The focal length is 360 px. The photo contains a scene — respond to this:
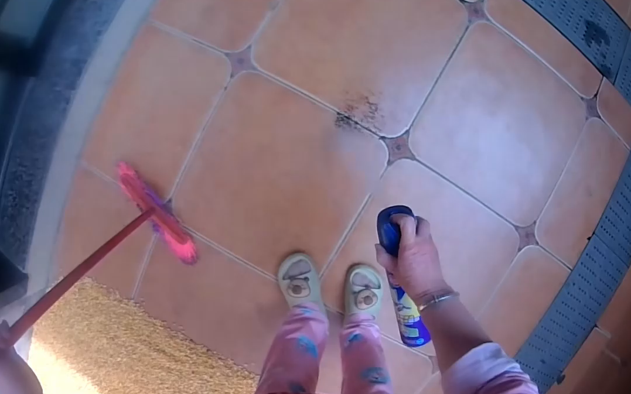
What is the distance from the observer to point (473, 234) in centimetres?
100.4

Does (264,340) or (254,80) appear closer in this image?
(254,80)

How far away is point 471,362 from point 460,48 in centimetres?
88.1

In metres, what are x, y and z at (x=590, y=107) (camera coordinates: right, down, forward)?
(0.903, -0.320, 0.920)

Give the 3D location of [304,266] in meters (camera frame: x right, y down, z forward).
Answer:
(-0.030, 0.192, 0.988)

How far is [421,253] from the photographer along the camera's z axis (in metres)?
0.488

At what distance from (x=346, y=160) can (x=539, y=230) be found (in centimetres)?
65.3

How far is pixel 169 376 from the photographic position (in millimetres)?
1085

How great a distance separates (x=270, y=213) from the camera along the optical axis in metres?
1.026

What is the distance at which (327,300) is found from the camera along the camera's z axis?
1.042 metres

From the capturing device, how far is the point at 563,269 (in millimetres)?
985

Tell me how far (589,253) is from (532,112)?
537 mm

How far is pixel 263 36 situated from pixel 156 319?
94.7 centimetres

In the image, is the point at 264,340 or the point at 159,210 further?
the point at 264,340

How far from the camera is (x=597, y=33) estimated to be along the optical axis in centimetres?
86.9

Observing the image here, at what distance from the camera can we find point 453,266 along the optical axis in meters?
1.021

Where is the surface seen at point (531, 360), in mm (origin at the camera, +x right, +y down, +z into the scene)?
(790, 589, 1052)

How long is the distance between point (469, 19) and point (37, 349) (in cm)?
203.3

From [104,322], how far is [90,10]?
3.363 feet

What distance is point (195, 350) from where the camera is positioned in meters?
1.078
